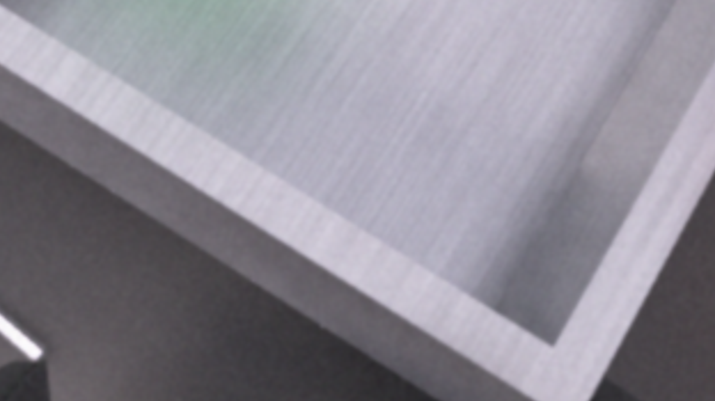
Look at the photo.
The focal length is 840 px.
> How far into the scene is the spot at pixel x=260, y=113, counting from the camera?
A) 4.5 in
B) 1.9 in
C) 2.9 in
D) 7.0 in
D) 7.0 in
> Which is nearer to the camera, would you say: the spot at pixel x=564, y=315 or the spot at pixel x=202, y=257?
A) the spot at pixel x=564, y=315
B) the spot at pixel x=202, y=257
A) the spot at pixel x=564, y=315
> From this vantage point, how far off is the spot at pixel x=379, y=381?
A) 1.0 in
B) 3.5 in
C) 6.6 in
D) 1.9 in
C) 6.6 in
> what depth is the spot at pixel x=145, y=390 at
A) 6.6 in
B) 10.8 in
C) 2.4 in
D) 4.0 in
A) 6.6 in
> How far apart, point to point, are the spot at pixel x=379, y=381 and the spot at pixel x=564, y=315?
A) 1.0 in
B) 3.1 in
C) 1.8 in
B) 3.1 in
